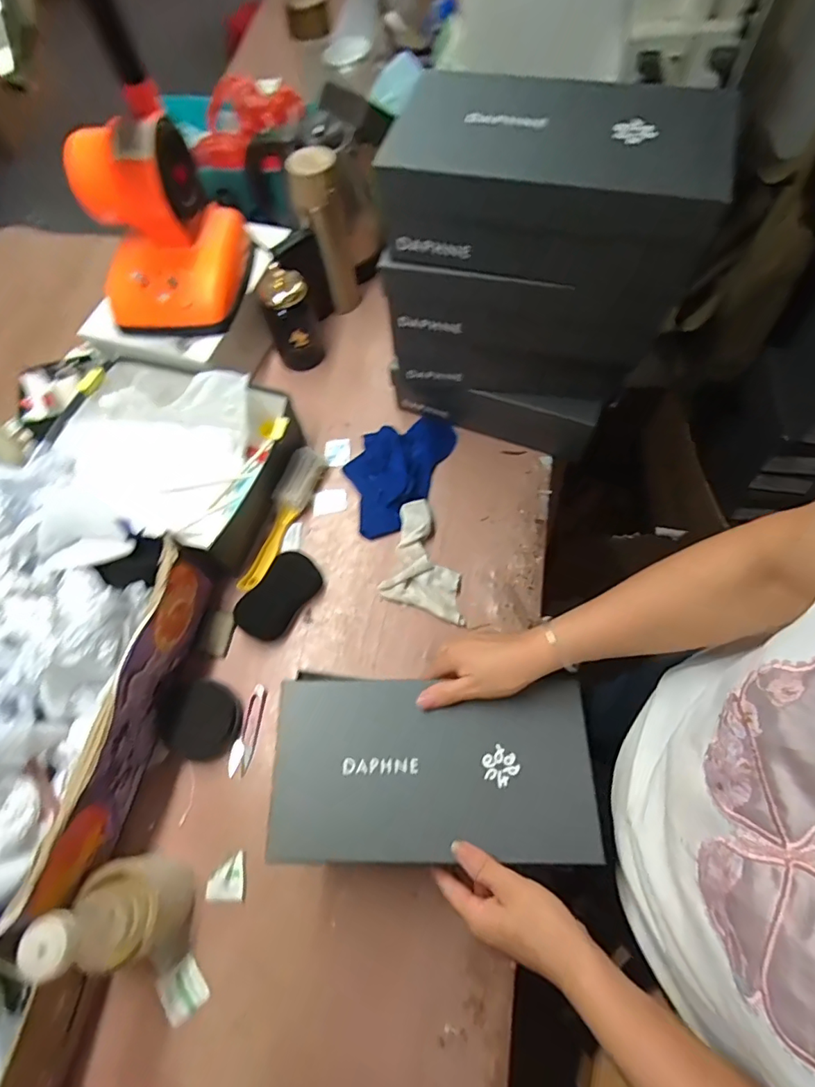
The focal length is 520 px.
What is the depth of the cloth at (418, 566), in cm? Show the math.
Opposite edges: (424, 499), (425, 612)
Physical size ~ 15.1 cm
Size in pixels = sqrt((425 - 424)**2 + (612 - 499)**2) = 113 px
Distance = focal length * physical size / size in pixels = 520 * 15.1 / 113 = 69.5 cm
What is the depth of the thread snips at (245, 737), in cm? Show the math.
Opposite edges: (264, 687), (231, 778)
Physical size ~ 11.9 cm
Size in pixels = sqrt((264 - 231)**2 + (778 - 687)**2) = 97 px
Distance = focal length * physical size / size in pixels = 520 * 11.9 / 97 = 63.8 cm
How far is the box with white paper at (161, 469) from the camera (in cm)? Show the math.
Opposite edges: (64, 413), (267, 520)
Physical size ~ 33.7 cm
Size in pixels = sqrt((267 - 64)**2 + (520 - 413)**2) = 229 px
Distance = focal length * physical size / size in pixels = 520 * 33.7 / 229 = 76.5 cm
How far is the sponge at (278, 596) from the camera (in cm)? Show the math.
Opposite edges: (309, 557), (246, 634)
Physical size ~ 13.2 cm
Size in pixels = sqrt((309 - 246)**2 + (634 - 557)**2) = 99 px
Distance = focal length * physical size / size in pixels = 520 * 13.2 / 99 = 69.3 cm
